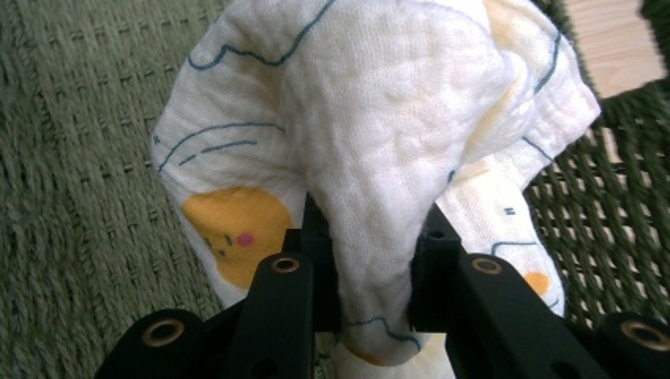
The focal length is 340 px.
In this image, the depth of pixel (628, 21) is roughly 27.2 centimeters.
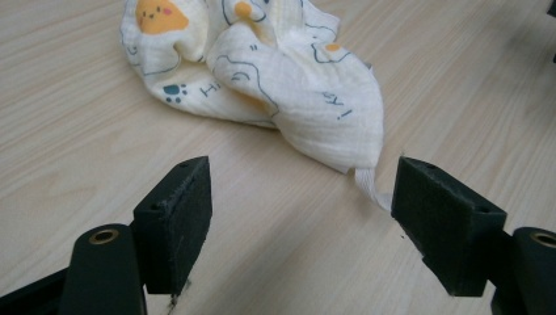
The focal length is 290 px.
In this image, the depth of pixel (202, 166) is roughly 9.1 centimeters.
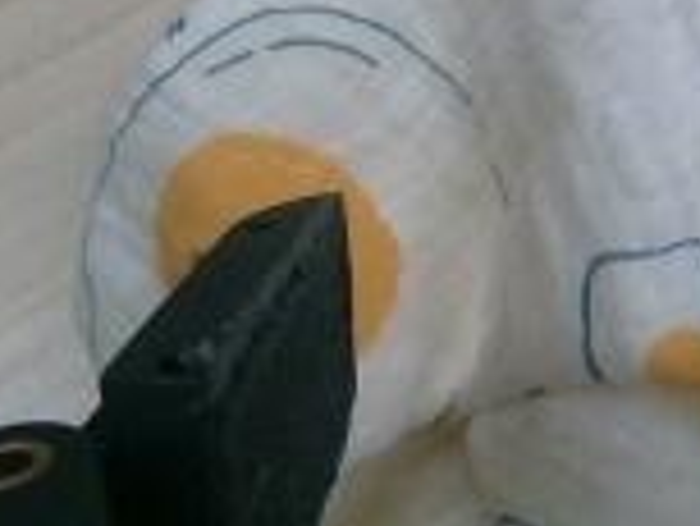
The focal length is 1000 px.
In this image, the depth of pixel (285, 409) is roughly 8.5 centimeters.
